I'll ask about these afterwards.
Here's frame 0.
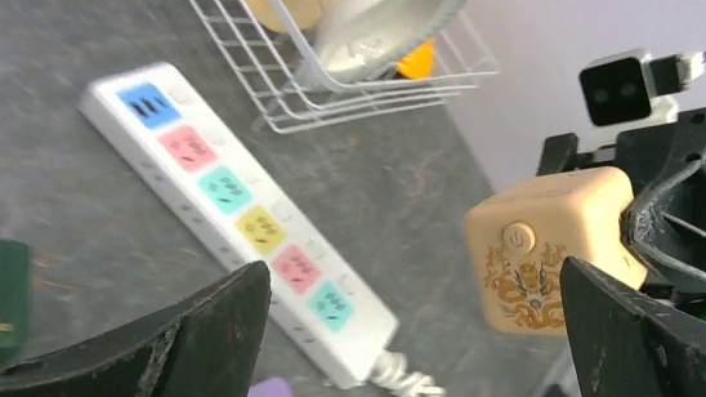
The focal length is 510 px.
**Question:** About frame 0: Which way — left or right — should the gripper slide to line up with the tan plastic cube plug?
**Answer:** right

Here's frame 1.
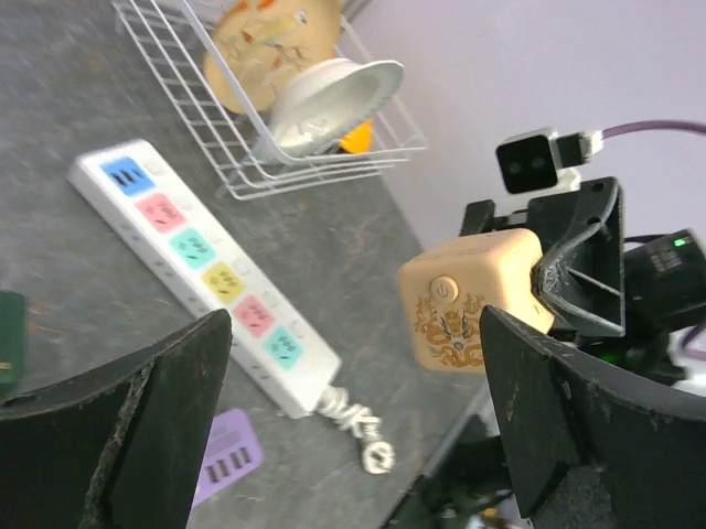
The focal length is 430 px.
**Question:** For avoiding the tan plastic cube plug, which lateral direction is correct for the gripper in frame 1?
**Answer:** left

